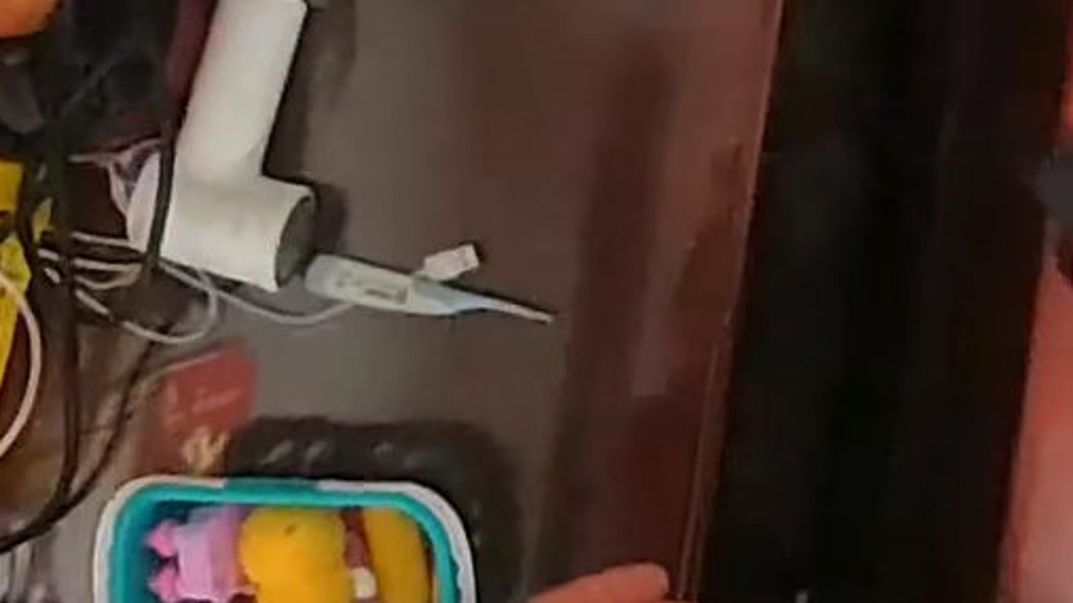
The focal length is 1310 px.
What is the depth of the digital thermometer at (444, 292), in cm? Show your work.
Edges: (305, 274), (553, 319)
Physical size ≈ 13.3 cm
Size in the image = √((553 − 305)² + (319 − 274)²) = 252 px
Depth = focal length × physical size / size in the image = 1310 × 13.3 / 252 = 69.1 cm
